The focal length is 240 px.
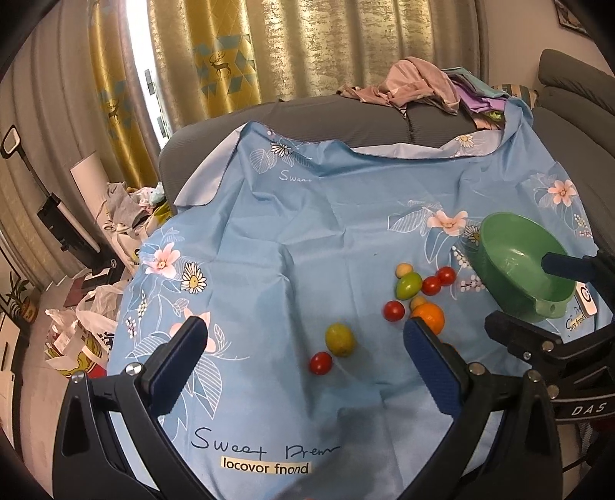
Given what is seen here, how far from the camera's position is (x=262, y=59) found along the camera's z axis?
2.459 feet

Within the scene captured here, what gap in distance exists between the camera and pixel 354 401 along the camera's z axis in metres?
0.20

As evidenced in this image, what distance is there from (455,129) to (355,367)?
0.76 m

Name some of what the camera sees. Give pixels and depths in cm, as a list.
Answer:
- yellow-green fruit (339, 339): 26.1 cm
- small red tomato (321, 362): 24.9 cm
- blue flowered cloth (307, 230): 40.7 cm

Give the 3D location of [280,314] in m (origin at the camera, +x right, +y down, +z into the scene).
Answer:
(-0.037, 0.081, 0.298)

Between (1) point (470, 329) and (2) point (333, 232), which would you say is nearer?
(1) point (470, 329)

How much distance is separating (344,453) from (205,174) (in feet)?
2.14

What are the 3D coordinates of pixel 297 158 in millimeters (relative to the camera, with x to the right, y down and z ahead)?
(-29, -245, 589)

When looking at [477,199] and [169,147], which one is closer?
[477,199]

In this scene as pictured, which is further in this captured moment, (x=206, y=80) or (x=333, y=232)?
(x=206, y=80)

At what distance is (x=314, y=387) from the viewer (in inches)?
9.48

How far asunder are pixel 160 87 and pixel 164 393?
1.09 metres

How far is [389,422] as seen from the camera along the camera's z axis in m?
0.18

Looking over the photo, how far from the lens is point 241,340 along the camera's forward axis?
11.75 inches

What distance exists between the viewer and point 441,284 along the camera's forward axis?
0.31 m

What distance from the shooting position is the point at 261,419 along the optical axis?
21.5 cm

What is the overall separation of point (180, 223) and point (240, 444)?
0.50 meters

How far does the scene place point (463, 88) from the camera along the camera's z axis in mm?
530
